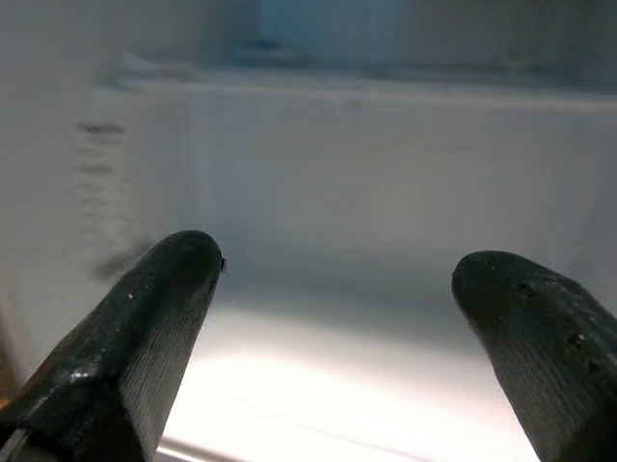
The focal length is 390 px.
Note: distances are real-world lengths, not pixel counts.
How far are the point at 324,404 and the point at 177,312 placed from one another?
8.30 inches

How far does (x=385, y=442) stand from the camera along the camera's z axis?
233 millimetres

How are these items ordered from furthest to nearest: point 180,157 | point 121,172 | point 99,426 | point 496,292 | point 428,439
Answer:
point 180,157, point 121,172, point 428,439, point 496,292, point 99,426

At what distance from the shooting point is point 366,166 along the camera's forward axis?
33.9cm

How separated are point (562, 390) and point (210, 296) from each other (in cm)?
7.7

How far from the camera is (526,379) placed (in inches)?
2.83

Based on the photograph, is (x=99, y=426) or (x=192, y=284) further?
(x=192, y=284)

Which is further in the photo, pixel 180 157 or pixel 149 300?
pixel 180 157

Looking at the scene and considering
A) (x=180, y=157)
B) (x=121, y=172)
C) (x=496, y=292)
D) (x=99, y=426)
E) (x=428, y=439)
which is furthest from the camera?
(x=180, y=157)

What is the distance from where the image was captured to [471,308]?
0.09 meters

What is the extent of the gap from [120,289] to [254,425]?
0.668 ft

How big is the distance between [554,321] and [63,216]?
10.36 inches

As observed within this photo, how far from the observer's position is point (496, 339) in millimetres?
82

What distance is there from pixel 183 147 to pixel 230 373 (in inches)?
7.67

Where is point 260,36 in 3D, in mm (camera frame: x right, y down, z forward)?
(-56, -220, 452)

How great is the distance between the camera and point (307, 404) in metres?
0.26

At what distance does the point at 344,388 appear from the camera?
27.0cm

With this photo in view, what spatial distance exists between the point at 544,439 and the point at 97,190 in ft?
0.90

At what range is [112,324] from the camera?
0.203 ft

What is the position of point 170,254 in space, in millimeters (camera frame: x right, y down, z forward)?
(-29, 6, 82)

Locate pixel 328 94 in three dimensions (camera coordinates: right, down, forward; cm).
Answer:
(1.5, -10.2, 30.3)

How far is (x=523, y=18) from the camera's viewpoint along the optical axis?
379 mm

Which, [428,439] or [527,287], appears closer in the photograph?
[527,287]
